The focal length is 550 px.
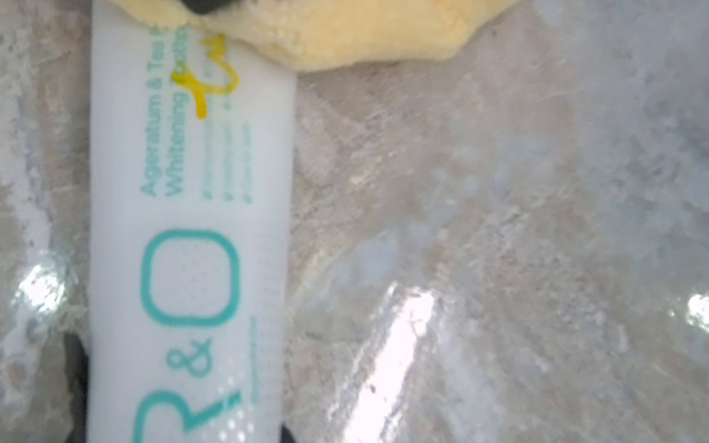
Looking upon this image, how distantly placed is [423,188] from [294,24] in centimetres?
5.1

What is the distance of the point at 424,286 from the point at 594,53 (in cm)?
7.0

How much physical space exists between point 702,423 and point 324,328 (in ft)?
0.259

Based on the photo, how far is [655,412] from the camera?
0.141m

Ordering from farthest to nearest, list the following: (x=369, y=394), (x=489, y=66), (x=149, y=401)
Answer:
(x=489, y=66) > (x=369, y=394) > (x=149, y=401)

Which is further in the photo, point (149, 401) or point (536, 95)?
point (536, 95)

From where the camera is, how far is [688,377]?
0.475 ft

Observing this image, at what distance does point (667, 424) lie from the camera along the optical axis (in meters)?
0.141

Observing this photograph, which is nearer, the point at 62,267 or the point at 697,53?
the point at 62,267

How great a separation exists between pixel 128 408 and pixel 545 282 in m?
0.091

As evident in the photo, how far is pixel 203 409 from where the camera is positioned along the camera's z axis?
0.081m

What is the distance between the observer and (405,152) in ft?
0.422

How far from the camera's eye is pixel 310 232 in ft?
0.387

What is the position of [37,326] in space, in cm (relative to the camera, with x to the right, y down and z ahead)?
(-5.8, 1.9, 9.5)

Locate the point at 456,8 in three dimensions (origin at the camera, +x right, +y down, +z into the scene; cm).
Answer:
(1.8, -3.8, 11.1)

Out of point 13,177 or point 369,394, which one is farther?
point 369,394

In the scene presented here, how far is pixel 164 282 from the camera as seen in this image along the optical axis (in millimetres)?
82

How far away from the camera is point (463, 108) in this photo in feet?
0.444

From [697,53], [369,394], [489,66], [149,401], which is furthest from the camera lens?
[697,53]

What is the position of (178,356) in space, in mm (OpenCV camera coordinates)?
(-26, 19, 81)

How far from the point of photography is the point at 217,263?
3.37 inches

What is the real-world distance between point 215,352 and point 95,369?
0.020m

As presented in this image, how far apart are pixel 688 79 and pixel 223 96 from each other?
0.393ft
